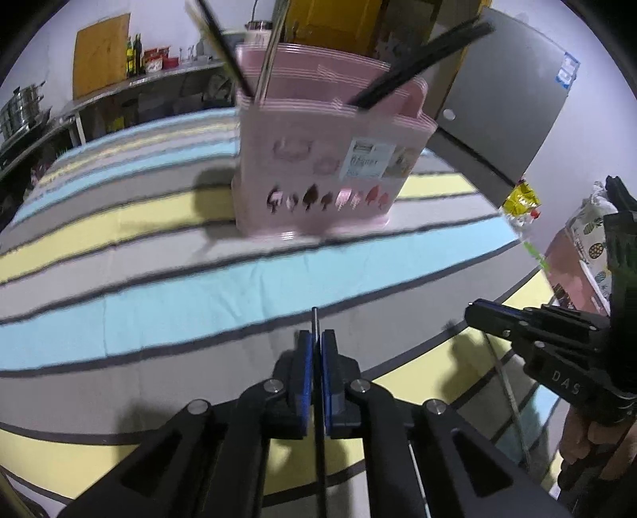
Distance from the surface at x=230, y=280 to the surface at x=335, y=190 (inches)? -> 4.0 inches.
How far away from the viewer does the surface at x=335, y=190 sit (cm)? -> 17.9 centimeters.
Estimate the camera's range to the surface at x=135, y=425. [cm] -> 9.4 centimeters.
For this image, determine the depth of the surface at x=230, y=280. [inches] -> 6.4 inches.
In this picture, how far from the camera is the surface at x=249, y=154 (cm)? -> 13.6 centimeters.
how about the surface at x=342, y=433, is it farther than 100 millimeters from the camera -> No.
